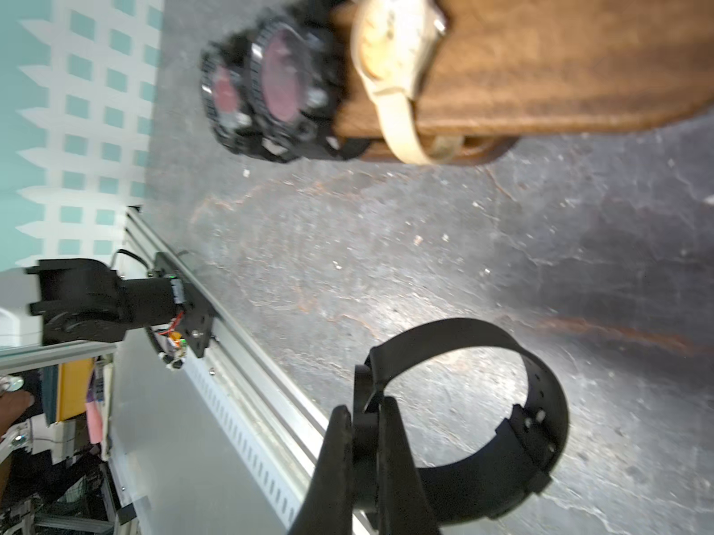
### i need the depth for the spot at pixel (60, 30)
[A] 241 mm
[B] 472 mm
[B] 472 mm

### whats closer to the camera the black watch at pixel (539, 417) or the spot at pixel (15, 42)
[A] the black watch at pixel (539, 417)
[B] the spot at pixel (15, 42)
[A] the black watch at pixel (539, 417)

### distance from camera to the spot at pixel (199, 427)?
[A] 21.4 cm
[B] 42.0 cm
[B] 42.0 cm

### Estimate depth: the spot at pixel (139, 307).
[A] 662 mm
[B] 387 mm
[B] 387 mm

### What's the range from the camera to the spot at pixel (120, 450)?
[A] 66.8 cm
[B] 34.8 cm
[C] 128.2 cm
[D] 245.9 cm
[A] 66.8 cm

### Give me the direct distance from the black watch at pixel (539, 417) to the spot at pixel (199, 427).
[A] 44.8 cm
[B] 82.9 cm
[A] 44.8 cm

